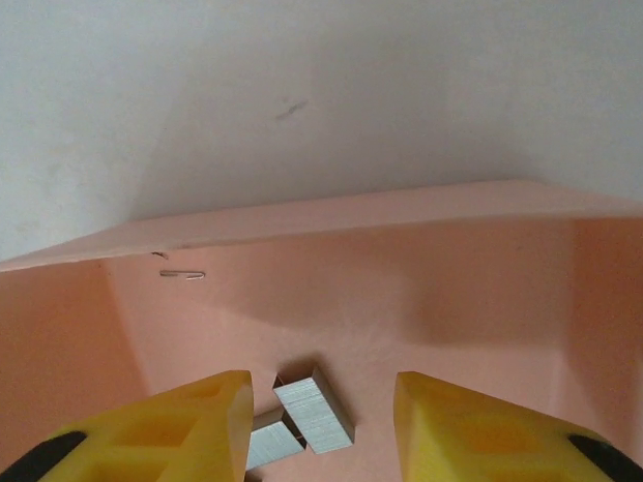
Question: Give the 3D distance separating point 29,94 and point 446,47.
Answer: Around 95 mm.

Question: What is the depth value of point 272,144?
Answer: Around 92 mm.

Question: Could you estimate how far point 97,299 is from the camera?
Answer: Around 105 mm.

